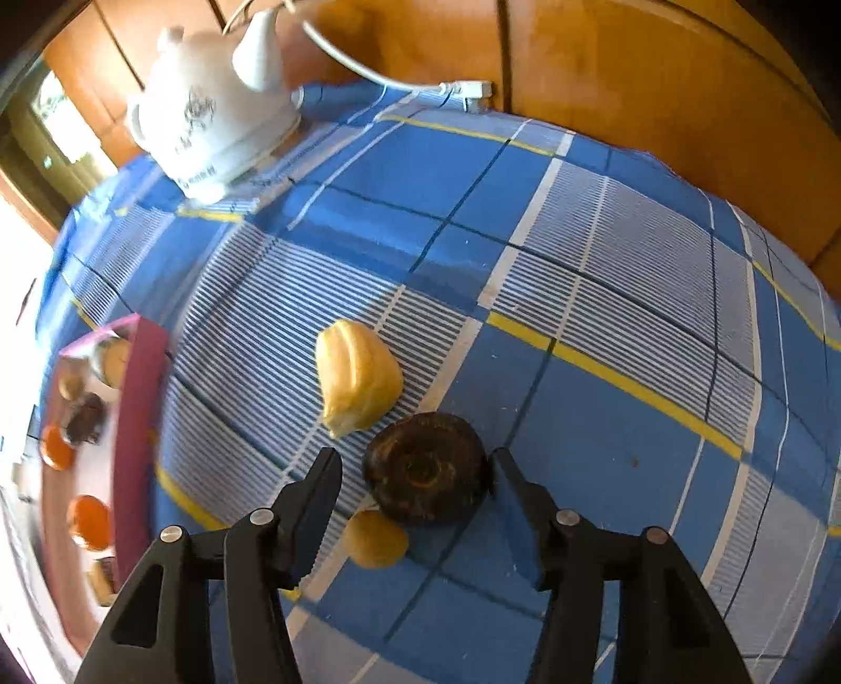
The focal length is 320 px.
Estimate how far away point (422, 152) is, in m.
0.20
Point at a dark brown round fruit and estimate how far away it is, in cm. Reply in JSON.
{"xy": [426, 473], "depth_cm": 10.7}
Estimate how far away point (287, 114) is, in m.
0.22
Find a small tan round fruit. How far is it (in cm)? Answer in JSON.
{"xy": [376, 536], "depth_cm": 10.4}
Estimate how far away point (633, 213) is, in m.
0.16
